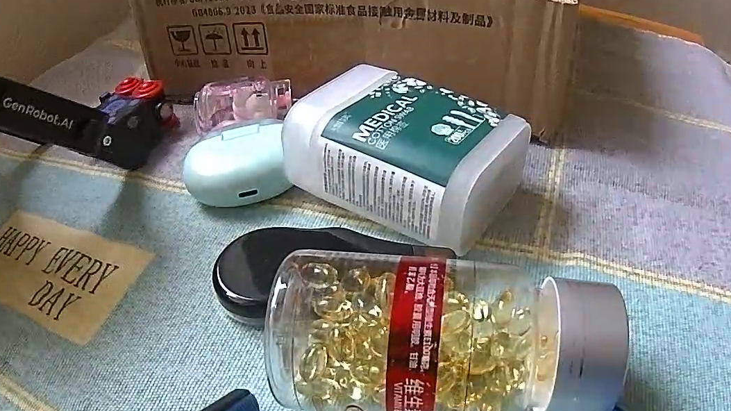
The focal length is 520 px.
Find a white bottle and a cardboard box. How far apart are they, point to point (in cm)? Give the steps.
White bottle: at (420, 158), depth ≈ 17.5 cm
Cardboard box: at (212, 20), depth ≈ 23.9 cm
Difference across the image ≈ 15.3 cm
Depth difference = 23.9 − 17.5 = 6.4 cm
Straight-line distance = √(difference across the image² + depth difference²) = √(15.3² + 6.4²) = 16.6 cm
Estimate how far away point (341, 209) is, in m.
0.216
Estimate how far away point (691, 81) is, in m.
0.328
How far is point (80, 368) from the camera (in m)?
0.158
